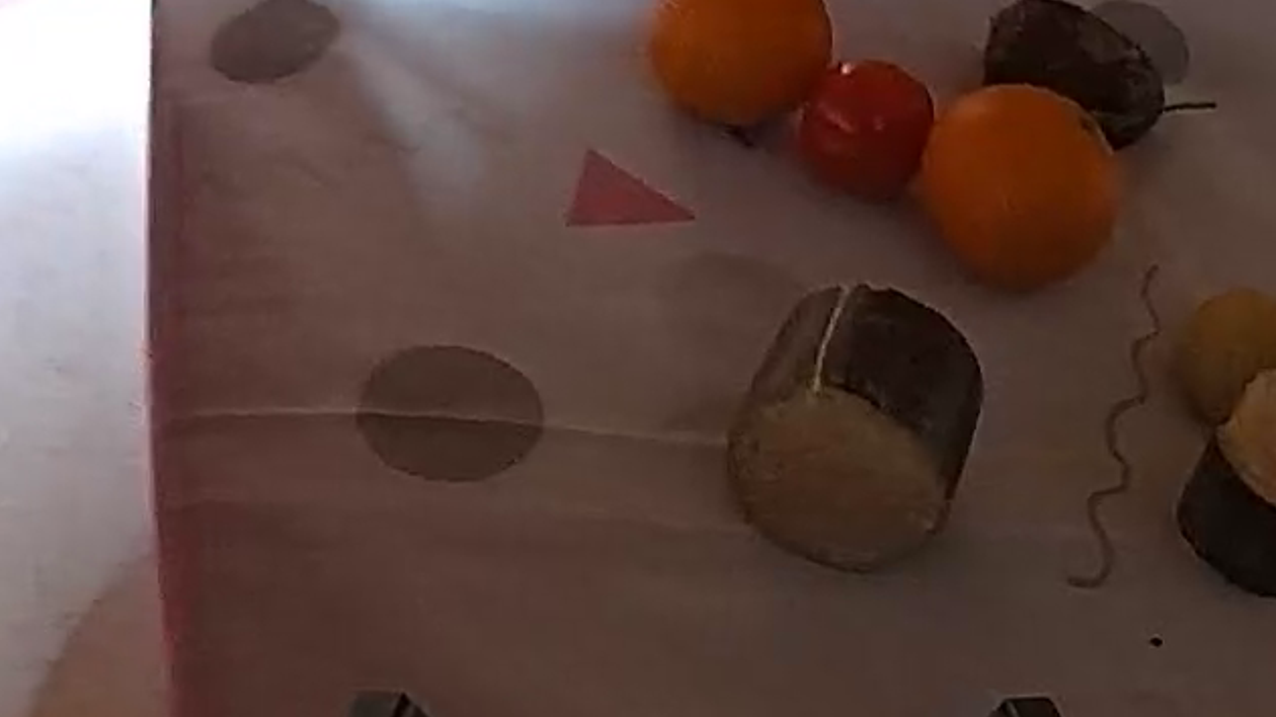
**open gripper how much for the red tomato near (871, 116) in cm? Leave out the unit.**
2.5

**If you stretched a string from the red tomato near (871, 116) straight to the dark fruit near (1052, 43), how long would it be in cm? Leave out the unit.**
6.2

